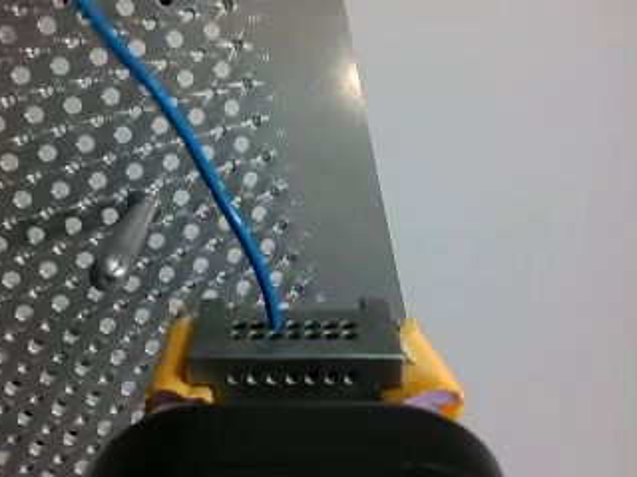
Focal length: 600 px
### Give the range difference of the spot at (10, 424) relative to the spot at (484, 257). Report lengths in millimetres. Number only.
-53

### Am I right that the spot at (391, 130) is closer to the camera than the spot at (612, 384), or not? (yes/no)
yes

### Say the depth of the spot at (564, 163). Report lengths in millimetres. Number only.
388

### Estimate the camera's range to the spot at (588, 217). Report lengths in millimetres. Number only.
400

